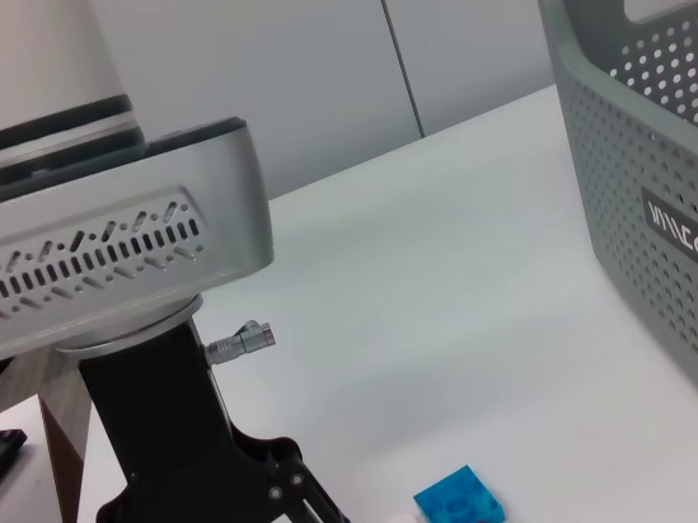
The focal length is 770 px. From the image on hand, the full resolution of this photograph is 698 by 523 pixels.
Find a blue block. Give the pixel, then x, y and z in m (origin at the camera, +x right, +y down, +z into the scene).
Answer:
(459,505), at (0.052, 0.115, 0.367)

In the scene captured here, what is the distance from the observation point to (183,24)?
2.342 ft

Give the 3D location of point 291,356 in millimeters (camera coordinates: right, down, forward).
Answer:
(-39, 65, 527)

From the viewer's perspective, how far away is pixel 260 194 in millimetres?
235

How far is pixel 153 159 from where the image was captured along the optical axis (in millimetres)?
216

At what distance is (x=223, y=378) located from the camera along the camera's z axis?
0.533 metres

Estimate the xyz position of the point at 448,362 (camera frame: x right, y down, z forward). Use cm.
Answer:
(6.0, 6.1, 46.9)

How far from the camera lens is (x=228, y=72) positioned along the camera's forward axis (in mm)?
741

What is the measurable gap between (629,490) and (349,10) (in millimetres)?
524

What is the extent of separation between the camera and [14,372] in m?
2.164

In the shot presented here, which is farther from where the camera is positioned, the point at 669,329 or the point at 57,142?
the point at 669,329

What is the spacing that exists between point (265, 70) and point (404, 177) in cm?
17.8

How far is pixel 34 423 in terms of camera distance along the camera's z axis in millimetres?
946

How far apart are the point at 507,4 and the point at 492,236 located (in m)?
0.301

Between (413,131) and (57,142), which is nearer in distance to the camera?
(57,142)

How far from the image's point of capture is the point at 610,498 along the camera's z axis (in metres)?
0.355

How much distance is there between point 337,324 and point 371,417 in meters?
0.103

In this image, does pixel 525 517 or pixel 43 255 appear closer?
pixel 43 255
